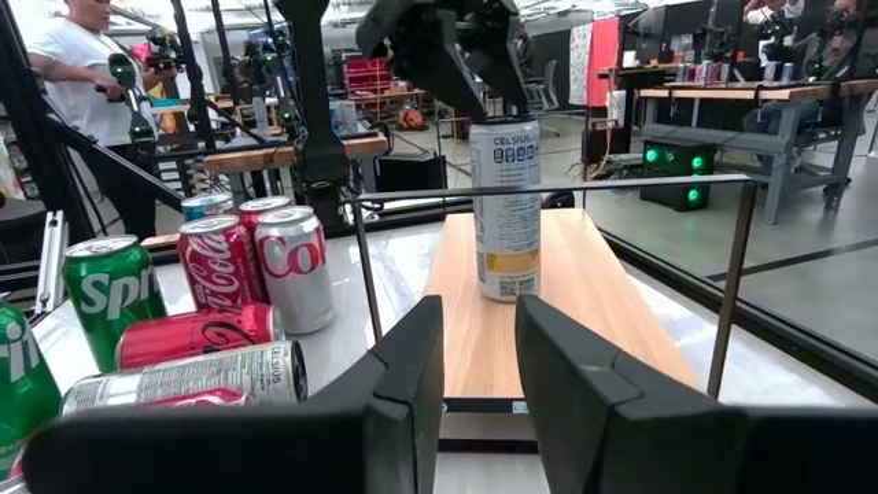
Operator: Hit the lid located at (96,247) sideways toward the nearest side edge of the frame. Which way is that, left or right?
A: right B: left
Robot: B
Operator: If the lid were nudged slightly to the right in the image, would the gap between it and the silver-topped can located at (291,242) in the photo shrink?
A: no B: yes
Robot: B
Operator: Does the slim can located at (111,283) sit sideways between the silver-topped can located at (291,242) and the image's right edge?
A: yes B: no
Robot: B
